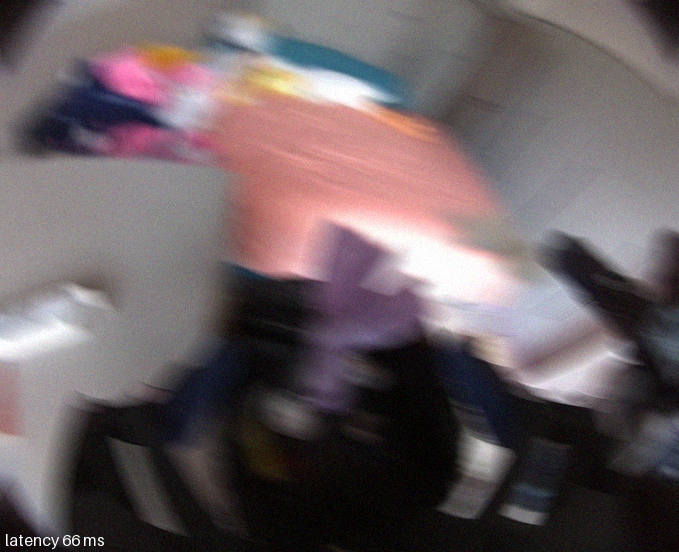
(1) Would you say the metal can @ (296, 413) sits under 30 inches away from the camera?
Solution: yes
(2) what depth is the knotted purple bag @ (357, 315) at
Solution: about 5 inches
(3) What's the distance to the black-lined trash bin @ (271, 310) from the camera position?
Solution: about 14 inches
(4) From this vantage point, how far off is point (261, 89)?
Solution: about 41 inches
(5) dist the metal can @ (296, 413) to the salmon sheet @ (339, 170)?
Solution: about 31 inches
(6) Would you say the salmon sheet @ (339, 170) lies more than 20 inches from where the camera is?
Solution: yes
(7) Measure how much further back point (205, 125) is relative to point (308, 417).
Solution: about 11 inches
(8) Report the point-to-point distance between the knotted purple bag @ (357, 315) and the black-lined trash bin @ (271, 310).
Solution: about 10 inches
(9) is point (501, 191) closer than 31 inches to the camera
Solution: no
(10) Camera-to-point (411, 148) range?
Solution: about 50 inches
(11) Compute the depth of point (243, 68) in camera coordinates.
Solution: about 38 inches
